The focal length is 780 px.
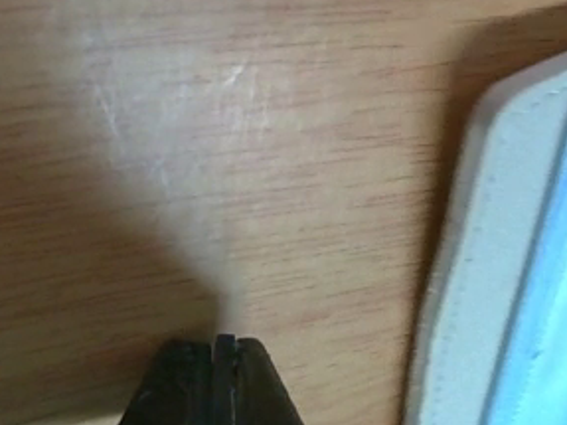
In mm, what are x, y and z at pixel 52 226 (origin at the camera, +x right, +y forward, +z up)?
(-23, 76, -1)

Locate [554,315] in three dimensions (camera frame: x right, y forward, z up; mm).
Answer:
(41, 126, -15)

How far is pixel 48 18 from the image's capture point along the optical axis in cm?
6.2

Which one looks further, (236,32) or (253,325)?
(253,325)

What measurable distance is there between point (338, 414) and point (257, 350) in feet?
0.138

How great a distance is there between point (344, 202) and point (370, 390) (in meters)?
0.043

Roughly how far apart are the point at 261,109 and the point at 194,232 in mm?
16

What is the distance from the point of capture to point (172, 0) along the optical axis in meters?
0.068

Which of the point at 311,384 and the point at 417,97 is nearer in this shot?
the point at 417,97

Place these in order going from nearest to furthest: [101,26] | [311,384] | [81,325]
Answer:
1. [101,26]
2. [81,325]
3. [311,384]

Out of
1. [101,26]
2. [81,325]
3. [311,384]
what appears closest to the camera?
[101,26]

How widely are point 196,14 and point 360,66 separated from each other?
0.074 feet

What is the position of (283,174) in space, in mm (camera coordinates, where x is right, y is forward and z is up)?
(0, 89, 4)

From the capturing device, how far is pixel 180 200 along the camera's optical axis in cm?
8.3

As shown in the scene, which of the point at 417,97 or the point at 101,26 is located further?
the point at 417,97

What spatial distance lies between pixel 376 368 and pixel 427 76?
0.171 feet

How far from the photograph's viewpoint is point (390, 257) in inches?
4.31

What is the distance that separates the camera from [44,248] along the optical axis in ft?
0.252

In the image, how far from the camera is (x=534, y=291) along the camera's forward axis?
0.118m

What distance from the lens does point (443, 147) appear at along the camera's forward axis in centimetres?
10.1

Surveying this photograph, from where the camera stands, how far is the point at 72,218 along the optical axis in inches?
3.01

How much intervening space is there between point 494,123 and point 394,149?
1.2 cm

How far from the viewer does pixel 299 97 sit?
83 mm
